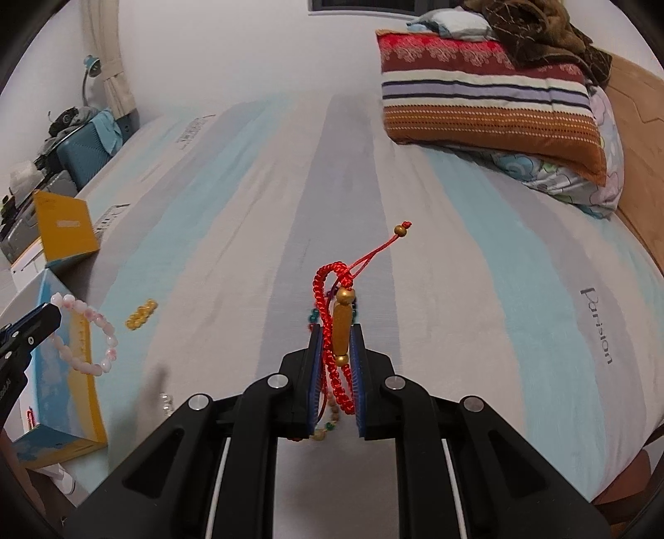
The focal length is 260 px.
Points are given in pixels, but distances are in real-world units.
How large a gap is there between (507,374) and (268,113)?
1.014 metres

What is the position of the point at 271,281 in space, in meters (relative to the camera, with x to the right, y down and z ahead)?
(-0.086, 0.014, 0.317)

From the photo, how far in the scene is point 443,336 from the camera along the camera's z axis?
26.4cm

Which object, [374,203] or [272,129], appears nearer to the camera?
[374,203]

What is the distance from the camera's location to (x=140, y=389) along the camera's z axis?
209mm

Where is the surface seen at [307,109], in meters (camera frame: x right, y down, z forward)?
(-0.114, -0.580, 0.788)

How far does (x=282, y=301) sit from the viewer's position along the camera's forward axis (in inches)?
11.73

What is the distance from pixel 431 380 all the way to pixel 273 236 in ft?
0.955

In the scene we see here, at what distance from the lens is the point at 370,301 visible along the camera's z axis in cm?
29.9

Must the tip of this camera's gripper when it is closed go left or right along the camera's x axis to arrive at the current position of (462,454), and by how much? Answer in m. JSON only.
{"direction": "right", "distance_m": 0.032}

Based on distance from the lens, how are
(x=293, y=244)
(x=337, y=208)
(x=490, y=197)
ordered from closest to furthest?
(x=293, y=244) < (x=337, y=208) < (x=490, y=197)

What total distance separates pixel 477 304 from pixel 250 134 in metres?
0.766

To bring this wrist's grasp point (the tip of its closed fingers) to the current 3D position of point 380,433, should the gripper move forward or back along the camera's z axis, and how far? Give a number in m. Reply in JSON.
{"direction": "back", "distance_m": 0.067}

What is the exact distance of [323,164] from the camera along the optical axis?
0.548 m

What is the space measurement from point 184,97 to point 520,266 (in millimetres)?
1415

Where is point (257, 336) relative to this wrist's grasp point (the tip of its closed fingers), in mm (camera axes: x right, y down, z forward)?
(-91, 37, 137)

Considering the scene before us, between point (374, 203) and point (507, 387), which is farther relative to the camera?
point (374, 203)

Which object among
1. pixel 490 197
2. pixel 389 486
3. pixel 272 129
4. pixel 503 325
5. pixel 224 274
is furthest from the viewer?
pixel 272 129

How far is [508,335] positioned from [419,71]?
2.226 feet

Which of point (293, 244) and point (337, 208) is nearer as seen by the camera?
point (293, 244)

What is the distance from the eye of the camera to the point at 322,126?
699 mm

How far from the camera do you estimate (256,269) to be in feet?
1.086

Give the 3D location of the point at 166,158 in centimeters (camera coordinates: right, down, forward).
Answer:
(-58.0, -37.5, 65.5)

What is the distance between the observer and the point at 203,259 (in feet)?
1.131

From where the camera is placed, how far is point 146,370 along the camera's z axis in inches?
8.88

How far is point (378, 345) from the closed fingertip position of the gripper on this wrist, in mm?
144

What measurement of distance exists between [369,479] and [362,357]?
0.577ft
